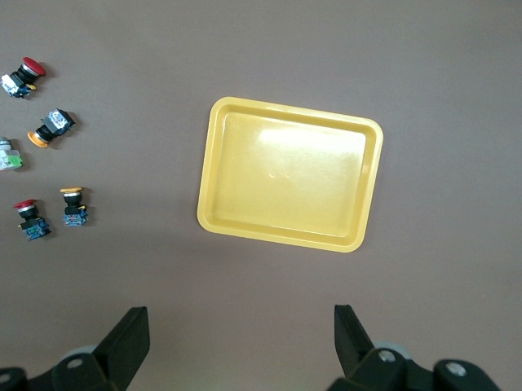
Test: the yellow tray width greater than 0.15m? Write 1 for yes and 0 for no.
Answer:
1
